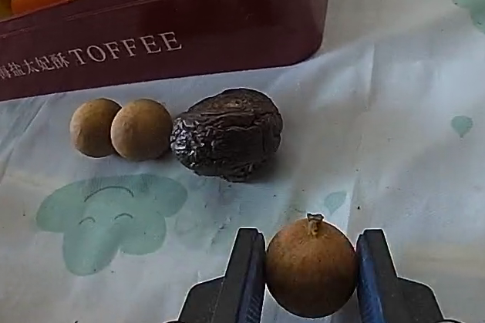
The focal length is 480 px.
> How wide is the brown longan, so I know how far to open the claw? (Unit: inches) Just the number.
0.9
